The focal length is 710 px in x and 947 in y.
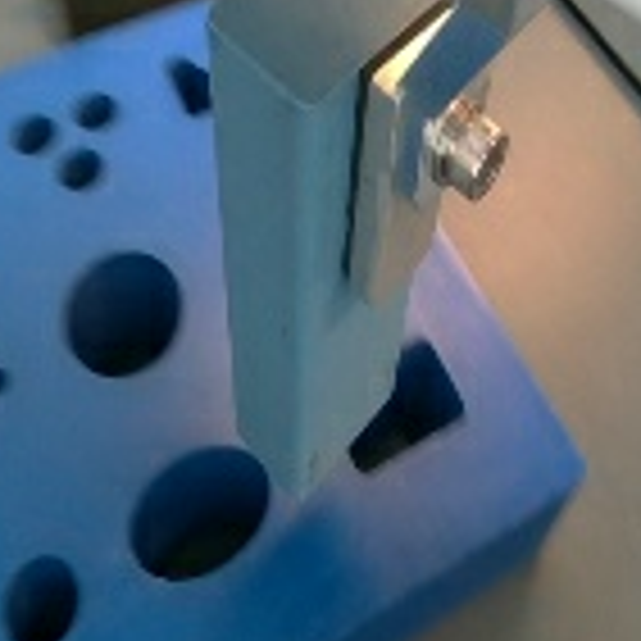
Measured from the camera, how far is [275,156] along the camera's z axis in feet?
0.416

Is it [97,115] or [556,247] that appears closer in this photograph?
[97,115]

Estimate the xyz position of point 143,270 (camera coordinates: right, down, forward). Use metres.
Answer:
(-0.068, -0.014, 0.270)

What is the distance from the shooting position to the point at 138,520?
0.731ft

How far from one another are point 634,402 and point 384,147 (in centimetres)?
23.2

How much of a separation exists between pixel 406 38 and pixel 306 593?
0.132m

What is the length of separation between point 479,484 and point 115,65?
0.205m

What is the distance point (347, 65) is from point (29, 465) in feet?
0.511

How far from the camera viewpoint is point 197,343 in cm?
24.8

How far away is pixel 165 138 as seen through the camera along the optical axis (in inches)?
11.55

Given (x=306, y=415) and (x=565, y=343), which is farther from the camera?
(x=565, y=343)

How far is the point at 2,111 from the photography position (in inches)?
11.57

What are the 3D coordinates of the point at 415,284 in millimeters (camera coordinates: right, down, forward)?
(35, -10, 268)

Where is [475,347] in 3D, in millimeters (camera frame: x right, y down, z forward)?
(55, 7, 257)

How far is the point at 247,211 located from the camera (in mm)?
141

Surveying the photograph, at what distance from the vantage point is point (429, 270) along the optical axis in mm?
272

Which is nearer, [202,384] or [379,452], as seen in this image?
[202,384]

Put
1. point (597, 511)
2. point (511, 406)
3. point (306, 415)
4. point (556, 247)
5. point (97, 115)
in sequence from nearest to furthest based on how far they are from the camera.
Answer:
point (306, 415), point (511, 406), point (597, 511), point (97, 115), point (556, 247)

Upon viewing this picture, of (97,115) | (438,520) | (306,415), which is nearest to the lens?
(306,415)

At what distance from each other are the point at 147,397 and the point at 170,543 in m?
0.044

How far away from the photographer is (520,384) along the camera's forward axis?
251mm

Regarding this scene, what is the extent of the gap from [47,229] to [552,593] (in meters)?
0.217

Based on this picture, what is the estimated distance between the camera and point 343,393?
0.577 ft
